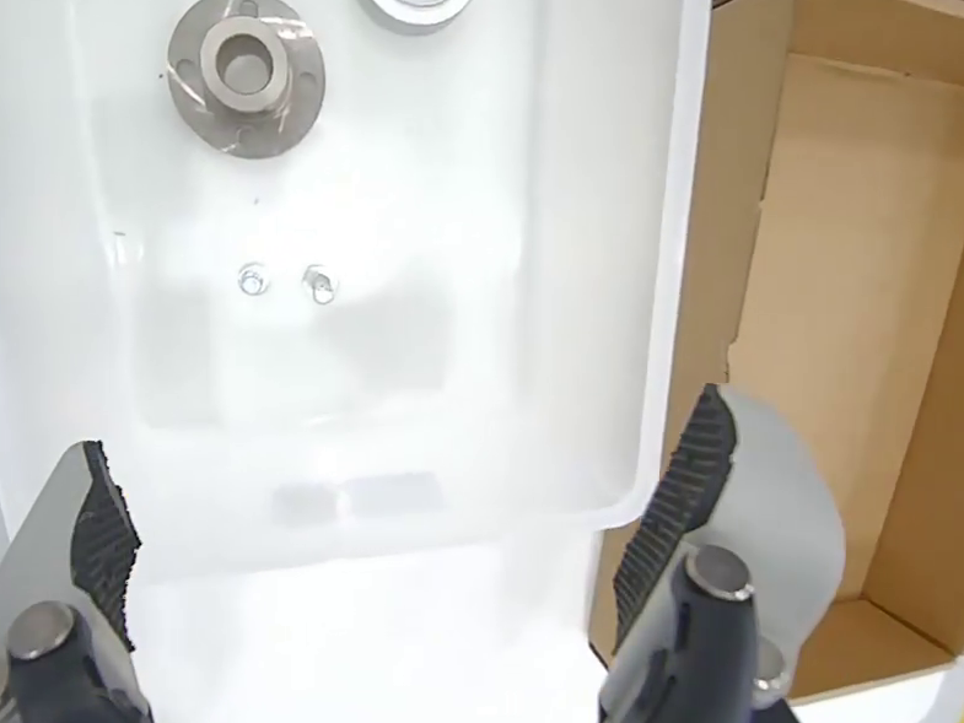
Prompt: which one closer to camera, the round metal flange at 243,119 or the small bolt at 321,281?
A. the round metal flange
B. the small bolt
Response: A

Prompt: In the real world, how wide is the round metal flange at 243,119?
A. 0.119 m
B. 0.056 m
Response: B

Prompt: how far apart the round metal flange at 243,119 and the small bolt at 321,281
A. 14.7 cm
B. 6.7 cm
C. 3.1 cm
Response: B

